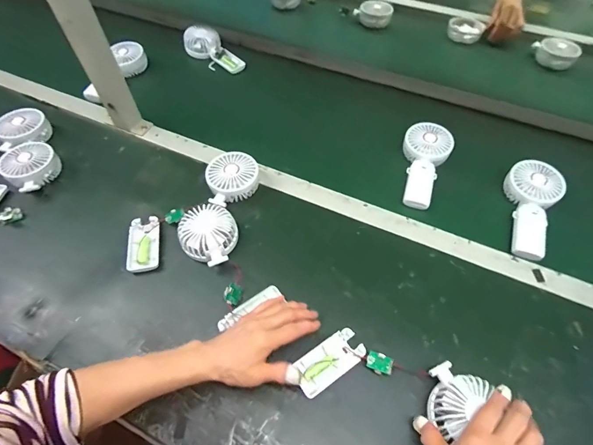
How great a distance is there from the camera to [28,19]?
1.019m

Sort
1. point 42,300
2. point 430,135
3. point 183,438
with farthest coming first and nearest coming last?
point 430,135 → point 42,300 → point 183,438

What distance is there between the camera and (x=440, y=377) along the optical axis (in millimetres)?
416

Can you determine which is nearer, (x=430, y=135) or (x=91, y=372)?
(x=91, y=372)

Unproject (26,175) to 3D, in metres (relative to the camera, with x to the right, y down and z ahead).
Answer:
(-0.452, -0.079, 0.592)

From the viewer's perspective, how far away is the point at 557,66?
848 millimetres

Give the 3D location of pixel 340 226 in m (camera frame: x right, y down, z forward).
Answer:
(0.075, 0.007, 0.584)

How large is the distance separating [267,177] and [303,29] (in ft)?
2.286

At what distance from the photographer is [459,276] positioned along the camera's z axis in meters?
0.519

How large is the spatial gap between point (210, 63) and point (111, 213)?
47.1cm

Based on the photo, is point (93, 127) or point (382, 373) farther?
point (93, 127)

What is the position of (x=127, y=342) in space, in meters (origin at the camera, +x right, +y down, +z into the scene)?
(-0.227, 0.161, 0.473)

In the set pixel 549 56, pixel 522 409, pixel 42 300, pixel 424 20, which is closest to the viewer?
pixel 522 409

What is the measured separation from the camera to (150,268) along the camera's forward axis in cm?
52.7

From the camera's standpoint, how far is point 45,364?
459mm

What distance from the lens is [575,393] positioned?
16.79 inches

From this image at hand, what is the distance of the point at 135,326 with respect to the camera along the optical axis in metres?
0.487

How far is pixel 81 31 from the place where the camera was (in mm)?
560

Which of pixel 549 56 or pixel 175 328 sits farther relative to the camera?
pixel 549 56

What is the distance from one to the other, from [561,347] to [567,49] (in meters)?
0.750

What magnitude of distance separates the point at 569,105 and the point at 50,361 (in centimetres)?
129.9

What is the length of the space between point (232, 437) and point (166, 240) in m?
0.295
